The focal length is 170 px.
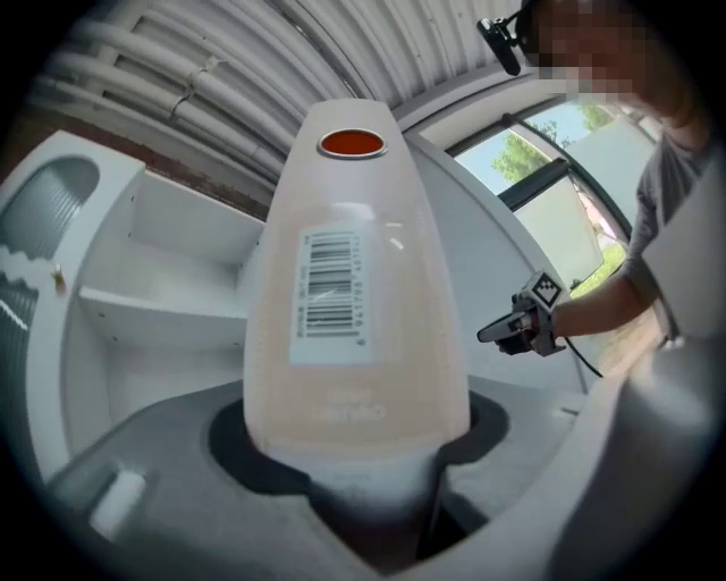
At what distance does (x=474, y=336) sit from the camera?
67.5 centimetres

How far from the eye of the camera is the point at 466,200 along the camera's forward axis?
30.10 inches

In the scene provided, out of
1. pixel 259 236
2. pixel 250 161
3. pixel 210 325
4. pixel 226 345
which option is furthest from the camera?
pixel 250 161

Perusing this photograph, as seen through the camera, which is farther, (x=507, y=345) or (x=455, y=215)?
(x=455, y=215)

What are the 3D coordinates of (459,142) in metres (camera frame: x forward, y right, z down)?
(1.075, 0.820, -1.240)

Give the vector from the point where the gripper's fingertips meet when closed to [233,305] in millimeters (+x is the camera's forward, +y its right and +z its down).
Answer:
(385, -447, 6)

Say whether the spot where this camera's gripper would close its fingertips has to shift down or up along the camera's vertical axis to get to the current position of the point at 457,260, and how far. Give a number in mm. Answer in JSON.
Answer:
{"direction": "up", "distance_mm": 188}

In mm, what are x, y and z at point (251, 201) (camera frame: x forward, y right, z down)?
(909, -714, -554)

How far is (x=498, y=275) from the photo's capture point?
2.148 ft

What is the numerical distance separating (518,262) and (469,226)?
0.29 m

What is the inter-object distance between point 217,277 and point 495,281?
1108 millimetres

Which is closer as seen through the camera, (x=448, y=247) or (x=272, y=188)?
(x=448, y=247)

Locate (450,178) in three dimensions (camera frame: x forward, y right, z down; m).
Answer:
(0.820, 0.501, -0.628)

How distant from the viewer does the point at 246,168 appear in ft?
2.42

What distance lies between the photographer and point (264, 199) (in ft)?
3.38

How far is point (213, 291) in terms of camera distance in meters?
0.46

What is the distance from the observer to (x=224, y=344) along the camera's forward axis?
36.6 cm

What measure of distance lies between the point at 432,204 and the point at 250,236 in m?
0.90

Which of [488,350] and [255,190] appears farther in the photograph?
[255,190]

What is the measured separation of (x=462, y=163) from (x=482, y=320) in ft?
4.22

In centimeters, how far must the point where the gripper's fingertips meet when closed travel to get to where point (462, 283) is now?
77.9

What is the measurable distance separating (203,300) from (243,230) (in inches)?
9.85

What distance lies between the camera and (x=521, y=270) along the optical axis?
60.1 cm

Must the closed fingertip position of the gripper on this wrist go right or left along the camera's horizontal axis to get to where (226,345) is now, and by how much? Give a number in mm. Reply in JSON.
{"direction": "left", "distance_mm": 376}

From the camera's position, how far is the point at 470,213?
750mm

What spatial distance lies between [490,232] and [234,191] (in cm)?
143.5

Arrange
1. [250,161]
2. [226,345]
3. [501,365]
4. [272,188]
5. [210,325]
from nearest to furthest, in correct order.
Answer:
[210,325], [226,345], [501,365], [250,161], [272,188]
